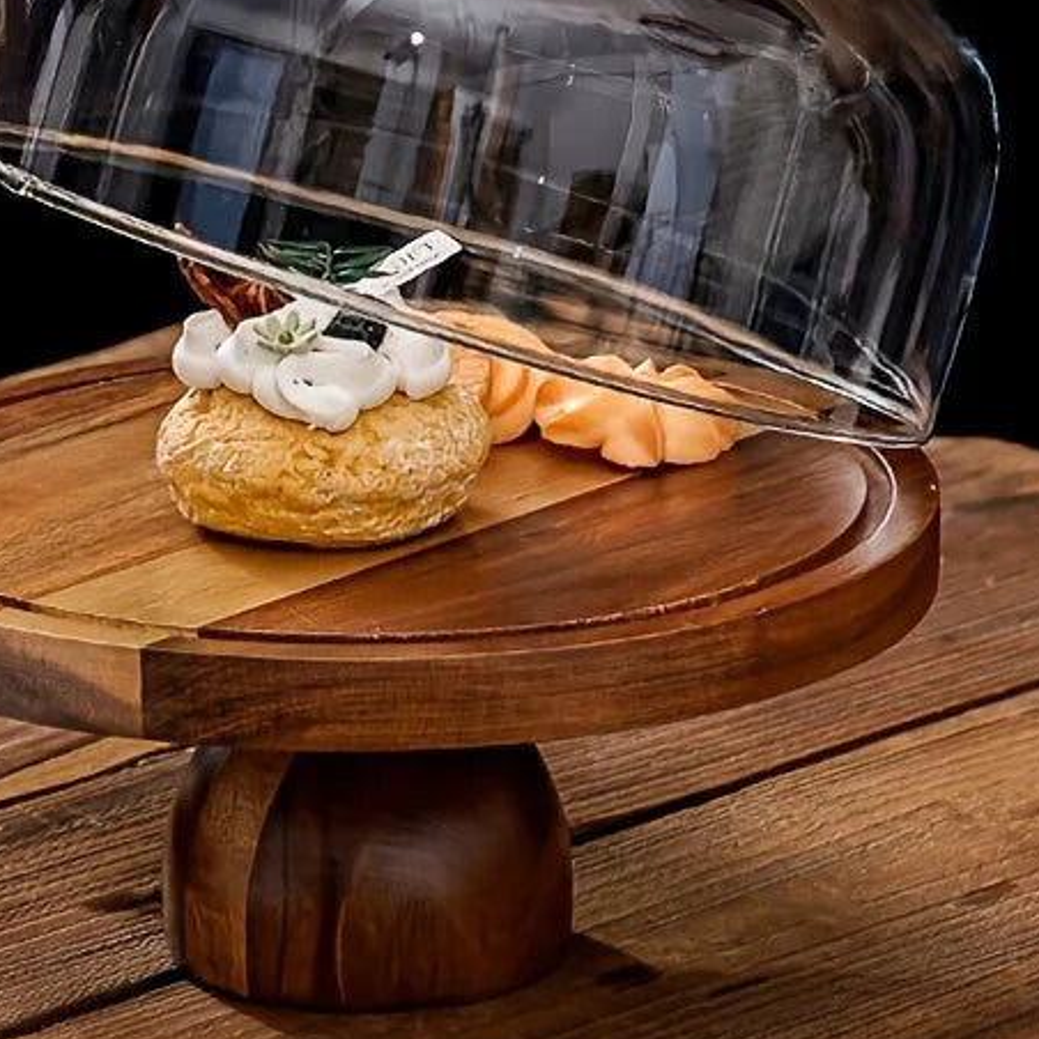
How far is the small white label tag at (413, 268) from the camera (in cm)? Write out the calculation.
Endpoints: (359, 294), (452, 236)
True size ≈ 2.6 cm
Size in the image = sqrt((452 - 359)^2 + (294 - 236)^2) = 110 px
Focal length ≈ 6580 px
Depth = focal length * true size / size in the image = 6580 * 2.6 / 110 = 155.5 cm
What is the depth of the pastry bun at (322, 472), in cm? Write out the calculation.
Endpoints: (155, 462), (489, 455)
True size ≈ 8.3 cm
Size in the image = sqrt((489 - 155)^2 + (462 - 455)^2) = 334 px
Depth = focal length * true size / size in the image = 6580 * 8.3 / 334 = 163.5 cm
